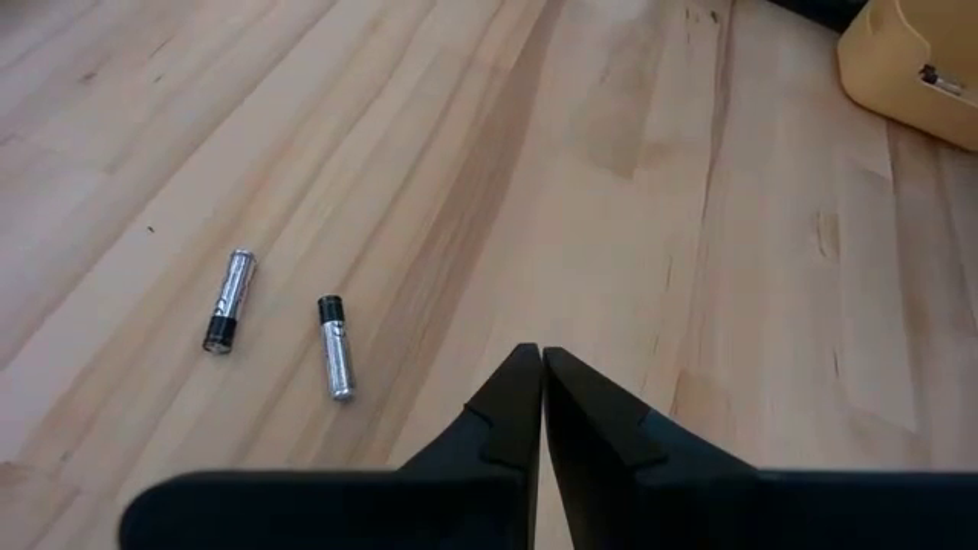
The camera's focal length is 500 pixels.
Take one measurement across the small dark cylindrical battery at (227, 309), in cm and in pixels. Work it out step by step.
Actual size ≈ 4.5 cm
Endpoints: (215, 352), (245, 251)
Size in pixels = √((245 - 215)² + (352 - 251)²) = 105 px
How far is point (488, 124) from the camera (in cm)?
28.6
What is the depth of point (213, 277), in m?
0.21
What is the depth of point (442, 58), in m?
0.30
